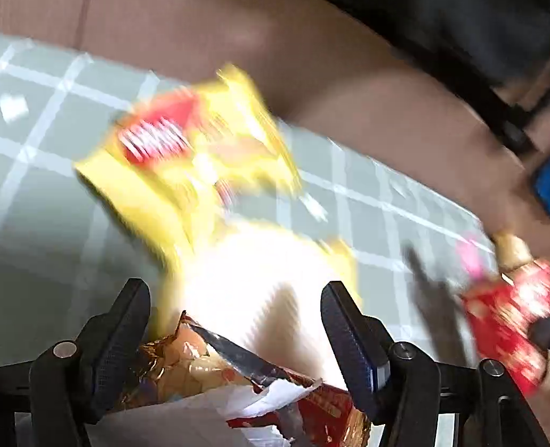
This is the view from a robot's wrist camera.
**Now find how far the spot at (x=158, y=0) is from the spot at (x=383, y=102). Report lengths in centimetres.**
17.6 centimetres

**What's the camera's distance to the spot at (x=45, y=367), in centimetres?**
5.7 centimetres

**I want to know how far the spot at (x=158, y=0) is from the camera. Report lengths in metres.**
0.151 metres

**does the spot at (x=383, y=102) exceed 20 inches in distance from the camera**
No

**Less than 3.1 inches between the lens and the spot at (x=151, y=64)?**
No

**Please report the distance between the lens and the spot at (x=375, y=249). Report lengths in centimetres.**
21.4 centimetres

